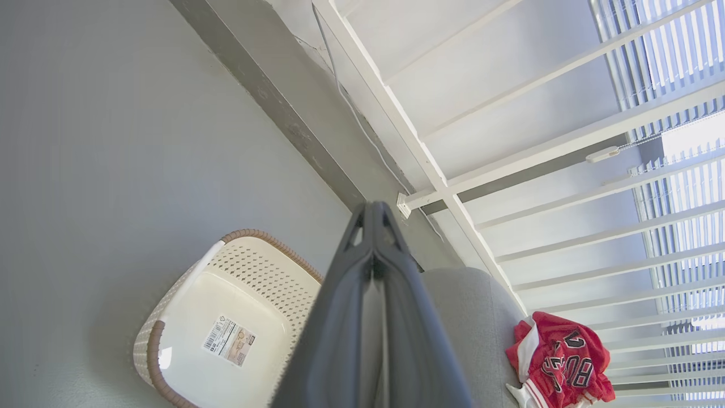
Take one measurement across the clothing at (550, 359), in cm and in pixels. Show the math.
True span ~ 17.7 cm
Opposite edges: (509, 359), (609, 359)
Apparent span = 609 - 509 = 100 px
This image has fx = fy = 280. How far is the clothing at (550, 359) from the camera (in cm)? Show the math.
Distance = focal length * true span / apparent span = 280 * 17.7 / 100 = 49.6 cm
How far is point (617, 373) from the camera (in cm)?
125.1
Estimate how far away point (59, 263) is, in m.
0.329
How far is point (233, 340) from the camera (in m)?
0.467
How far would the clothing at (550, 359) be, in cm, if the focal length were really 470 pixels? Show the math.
Distance = focal length * true span / apparent span = 470 * 17.7 / 100 = 83.2 cm
